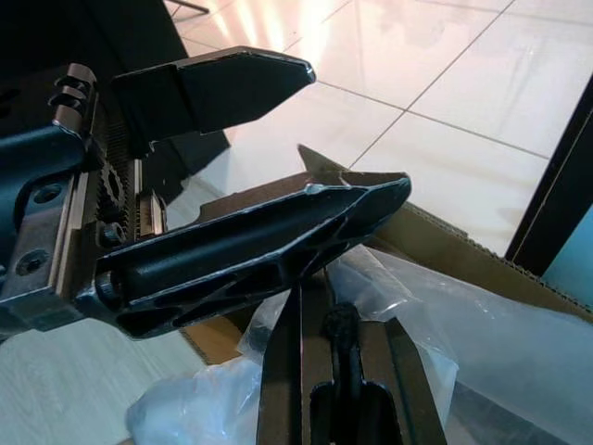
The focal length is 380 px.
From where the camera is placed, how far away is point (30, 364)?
87.7cm

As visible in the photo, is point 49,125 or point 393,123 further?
point 393,123

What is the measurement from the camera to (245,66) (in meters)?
0.145

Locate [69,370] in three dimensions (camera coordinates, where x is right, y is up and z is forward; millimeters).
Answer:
(-512, -345, 841)

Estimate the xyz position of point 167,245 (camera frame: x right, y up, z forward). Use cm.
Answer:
(-2.6, -0.6, 7.6)

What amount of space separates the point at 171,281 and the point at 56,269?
2.2cm

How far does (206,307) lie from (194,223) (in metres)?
0.019

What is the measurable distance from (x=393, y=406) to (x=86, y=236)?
70 millimetres

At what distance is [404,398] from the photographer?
6.6cm

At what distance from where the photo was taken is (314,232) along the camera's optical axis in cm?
8.0

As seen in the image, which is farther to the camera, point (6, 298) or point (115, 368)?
point (115, 368)

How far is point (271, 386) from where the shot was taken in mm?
67

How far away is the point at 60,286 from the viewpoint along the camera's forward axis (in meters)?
0.071

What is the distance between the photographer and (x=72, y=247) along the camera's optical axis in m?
0.077

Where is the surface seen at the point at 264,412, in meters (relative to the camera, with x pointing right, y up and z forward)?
(-0.006, -0.033, 0.063)

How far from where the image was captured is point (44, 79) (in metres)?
0.104

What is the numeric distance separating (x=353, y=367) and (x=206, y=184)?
0.995m

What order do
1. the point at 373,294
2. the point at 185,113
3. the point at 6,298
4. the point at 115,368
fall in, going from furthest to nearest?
the point at 115,368 → the point at 185,113 → the point at 373,294 → the point at 6,298

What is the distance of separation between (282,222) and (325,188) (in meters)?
0.012

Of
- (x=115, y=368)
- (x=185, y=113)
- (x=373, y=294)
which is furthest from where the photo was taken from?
(x=115, y=368)

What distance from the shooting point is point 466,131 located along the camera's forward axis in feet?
3.079

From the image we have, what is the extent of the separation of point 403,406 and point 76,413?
941mm

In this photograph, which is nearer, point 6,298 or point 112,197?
point 6,298
